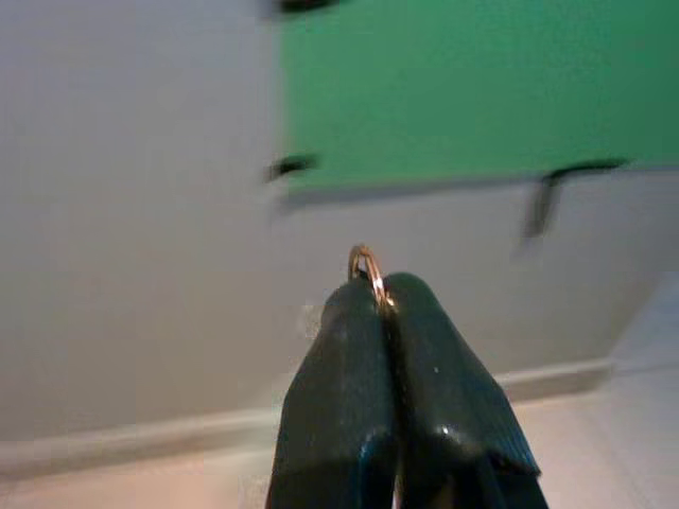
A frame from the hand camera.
* **distance from camera to point [385, 384]:** 6.2 centimeters
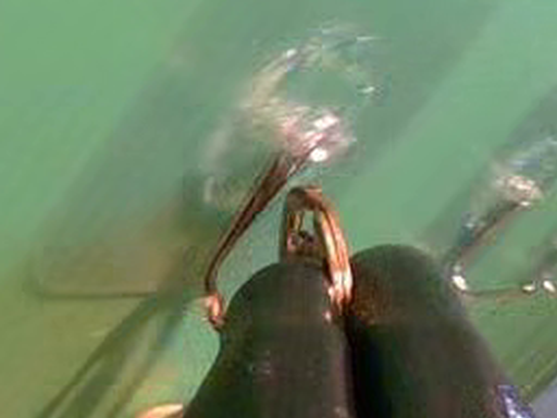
* **distance from camera to point [260, 160]:** 11.3 centimeters
